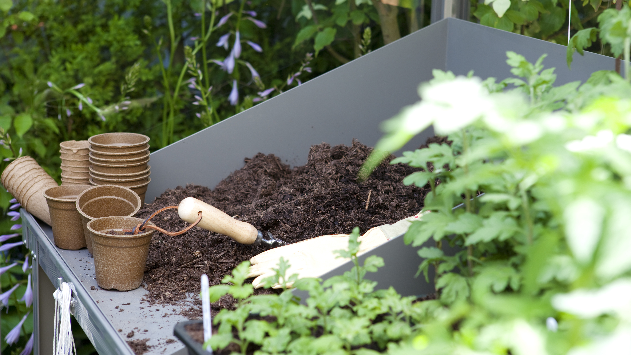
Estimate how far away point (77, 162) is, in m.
2.368
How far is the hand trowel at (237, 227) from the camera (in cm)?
215.9
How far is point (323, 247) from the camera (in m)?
2.173
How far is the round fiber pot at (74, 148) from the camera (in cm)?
236.8
